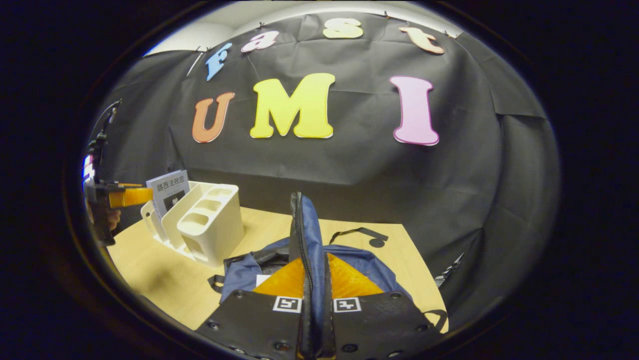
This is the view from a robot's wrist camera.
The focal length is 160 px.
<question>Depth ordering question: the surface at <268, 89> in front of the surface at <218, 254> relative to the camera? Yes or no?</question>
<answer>No.</answer>
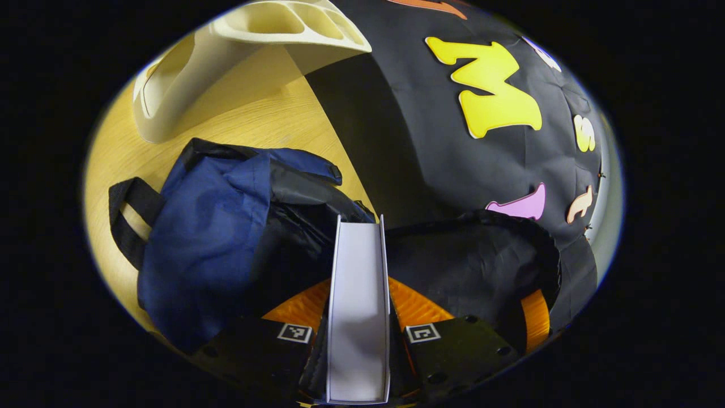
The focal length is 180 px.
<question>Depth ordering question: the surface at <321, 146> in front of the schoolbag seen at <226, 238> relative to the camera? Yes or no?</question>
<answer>No.</answer>
